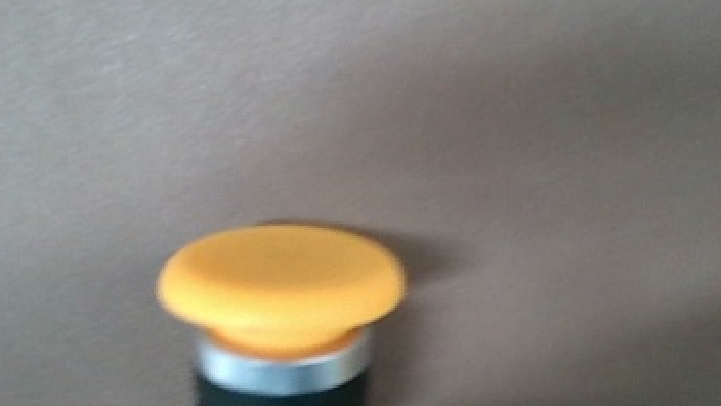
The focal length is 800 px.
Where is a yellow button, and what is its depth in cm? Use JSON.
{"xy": [277, 292], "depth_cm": 11.8}
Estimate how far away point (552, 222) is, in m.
0.140
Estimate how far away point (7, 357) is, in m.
0.163
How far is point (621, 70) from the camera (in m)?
0.133
